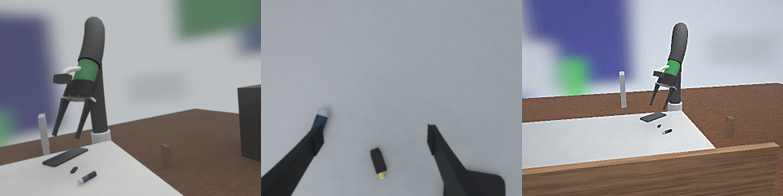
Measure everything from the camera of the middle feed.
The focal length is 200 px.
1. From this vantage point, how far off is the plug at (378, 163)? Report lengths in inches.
9.0 in or so.
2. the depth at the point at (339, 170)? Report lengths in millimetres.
I'd say 229 mm.
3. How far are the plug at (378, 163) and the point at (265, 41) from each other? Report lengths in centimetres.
I'd say 22.3 cm.
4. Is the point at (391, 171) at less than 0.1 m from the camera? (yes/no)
no
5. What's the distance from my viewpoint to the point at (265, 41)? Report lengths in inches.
The point at (265, 41) sits about 10.4 in away.
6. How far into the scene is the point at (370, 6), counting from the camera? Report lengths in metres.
Estimated at 0.295 m.
